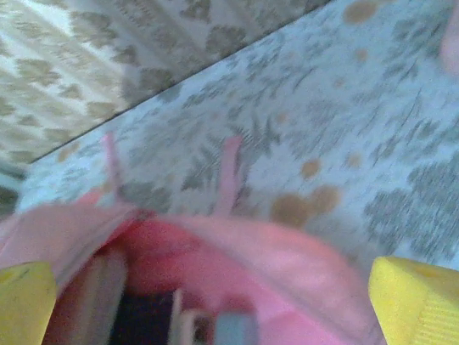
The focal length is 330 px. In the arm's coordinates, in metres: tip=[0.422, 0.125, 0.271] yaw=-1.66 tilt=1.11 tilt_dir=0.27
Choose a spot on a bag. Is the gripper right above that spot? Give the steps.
Bag: at (277, 259)
Where the gripper would land: (391, 322)
Offset right in the picture ~ -0.058 m
Offset up in the picture ~ 0.046 m
Picture right, in the arm's axes = (cos(yaw), sin(yaw)) = (cos(-1.66), sin(-1.66)) = (-0.089, -0.996)
Picture up, in the arm's axes = (-sin(yaw), cos(yaw)) = (0.996, -0.089)
Move = offset right * picture right + offset up * picture up = -0.058 * (-0.089, -0.996) + 0.046 * (0.996, -0.089) = (0.051, 0.054) m
Target = tip + move = (0.422, 0.125) + (0.051, 0.054) = (0.473, 0.179) m
Distance to move = sqrt(0.051**2 + 0.054**2) = 0.074 m
Lined up (within 0.02 m)? 0.074 >= 0.02, so no
